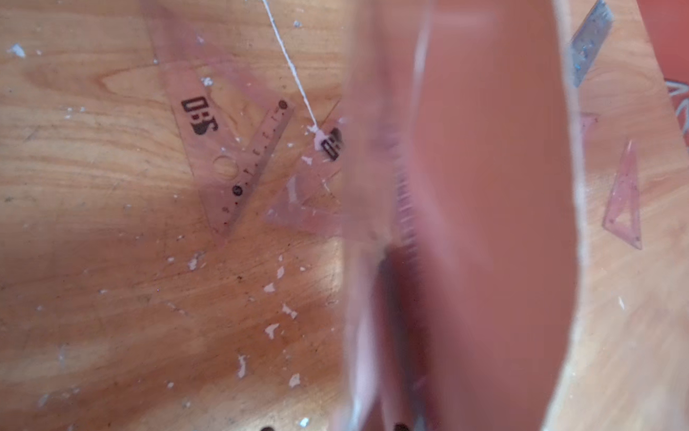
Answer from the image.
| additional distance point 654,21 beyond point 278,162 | 36.6 cm |
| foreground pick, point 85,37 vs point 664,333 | Point 85,37 |
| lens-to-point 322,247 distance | 17.0 cm |
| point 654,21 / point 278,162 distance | 63.4 cm |
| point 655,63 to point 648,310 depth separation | 15.5 cm |
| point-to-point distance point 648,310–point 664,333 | 3.2 cm |
